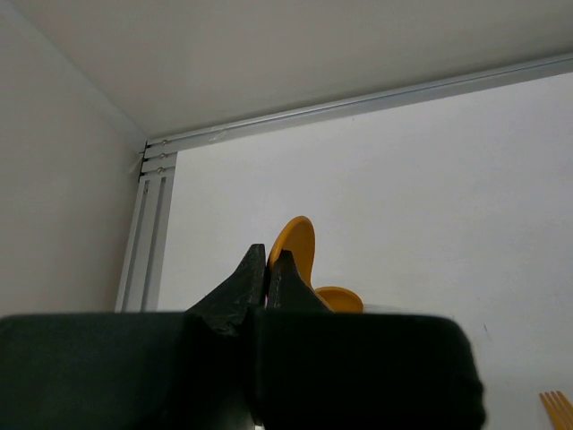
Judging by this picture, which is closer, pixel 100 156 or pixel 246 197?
pixel 246 197

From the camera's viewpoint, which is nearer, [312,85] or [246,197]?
[246,197]

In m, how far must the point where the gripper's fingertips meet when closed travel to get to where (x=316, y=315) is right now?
0.12

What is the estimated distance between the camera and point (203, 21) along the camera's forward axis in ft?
1.43

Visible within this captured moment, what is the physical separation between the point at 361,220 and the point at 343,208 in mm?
29

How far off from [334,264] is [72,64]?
451 mm

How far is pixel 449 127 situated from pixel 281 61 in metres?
0.25

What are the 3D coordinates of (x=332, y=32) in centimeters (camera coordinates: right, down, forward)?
(6.0, -24.0, 45.3)

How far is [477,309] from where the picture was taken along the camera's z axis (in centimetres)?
35.5

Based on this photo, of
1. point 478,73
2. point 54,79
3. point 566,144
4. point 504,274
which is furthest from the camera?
point 478,73

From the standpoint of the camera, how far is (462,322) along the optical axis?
352 mm

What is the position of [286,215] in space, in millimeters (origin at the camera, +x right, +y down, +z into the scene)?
(0, -4, 460)

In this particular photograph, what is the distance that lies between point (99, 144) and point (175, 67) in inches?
6.41

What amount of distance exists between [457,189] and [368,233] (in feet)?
0.40

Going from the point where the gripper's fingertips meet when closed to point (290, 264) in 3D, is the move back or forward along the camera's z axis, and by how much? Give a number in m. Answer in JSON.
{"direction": "back", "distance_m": 0.026}

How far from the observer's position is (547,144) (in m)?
0.42

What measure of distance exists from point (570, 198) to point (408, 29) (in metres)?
0.28

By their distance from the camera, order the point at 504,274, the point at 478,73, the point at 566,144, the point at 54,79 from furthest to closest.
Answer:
the point at 478,73, the point at 54,79, the point at 566,144, the point at 504,274

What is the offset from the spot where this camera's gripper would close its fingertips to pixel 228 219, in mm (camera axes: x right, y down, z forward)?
(-72, -14, 329)

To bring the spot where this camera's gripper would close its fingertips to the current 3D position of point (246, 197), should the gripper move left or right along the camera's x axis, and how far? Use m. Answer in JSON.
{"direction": "left", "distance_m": 0.049}

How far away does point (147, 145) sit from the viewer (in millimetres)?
615

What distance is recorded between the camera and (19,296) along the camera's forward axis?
36.7 cm

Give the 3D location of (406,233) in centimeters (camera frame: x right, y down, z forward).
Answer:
(14.1, 1.8, 41.1)

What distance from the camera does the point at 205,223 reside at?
0.48 metres

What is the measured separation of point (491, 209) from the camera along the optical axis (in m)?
0.40

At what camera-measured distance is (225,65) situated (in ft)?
1.62

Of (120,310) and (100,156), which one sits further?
(100,156)
